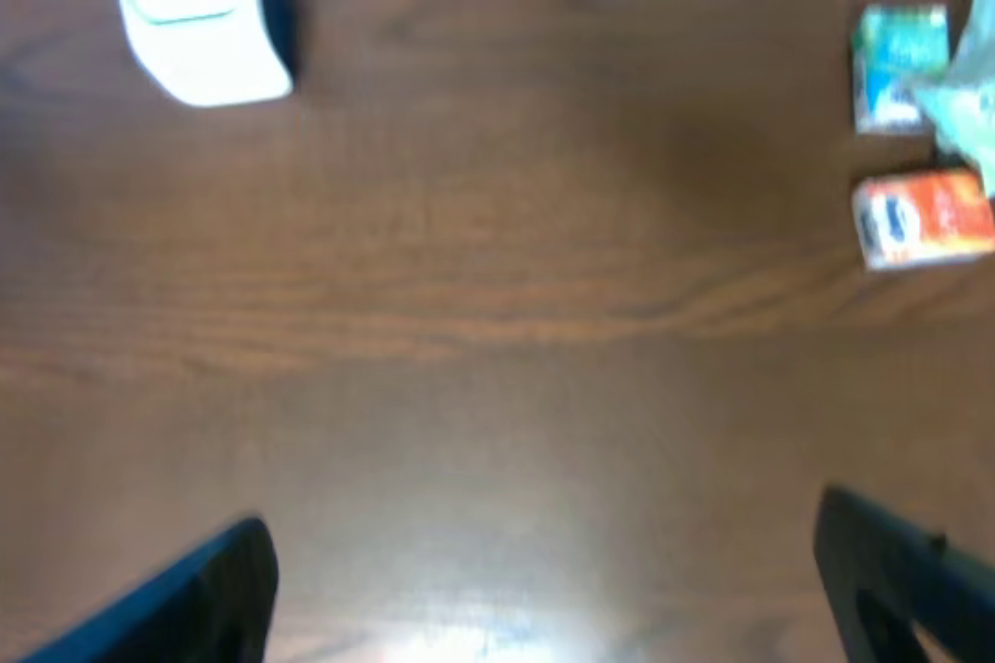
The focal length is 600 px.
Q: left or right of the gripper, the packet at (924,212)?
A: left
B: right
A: B
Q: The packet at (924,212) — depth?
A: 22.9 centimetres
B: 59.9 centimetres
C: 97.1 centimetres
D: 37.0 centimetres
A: D
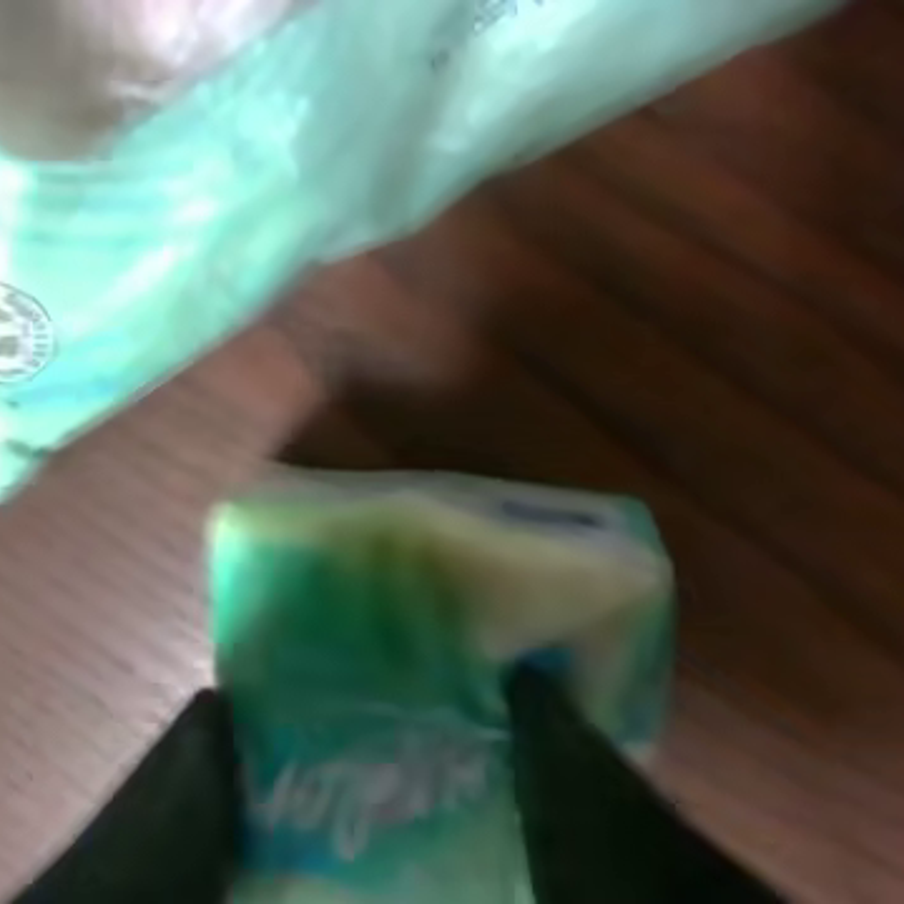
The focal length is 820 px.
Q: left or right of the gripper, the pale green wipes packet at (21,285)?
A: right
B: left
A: B
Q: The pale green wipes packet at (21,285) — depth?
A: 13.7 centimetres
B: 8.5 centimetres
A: B
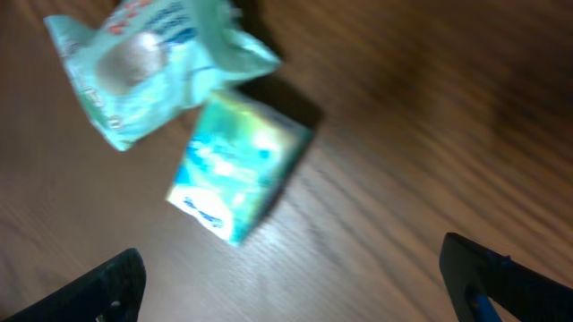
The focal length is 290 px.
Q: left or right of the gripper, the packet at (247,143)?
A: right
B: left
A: B
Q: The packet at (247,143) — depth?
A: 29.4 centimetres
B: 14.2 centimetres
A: B
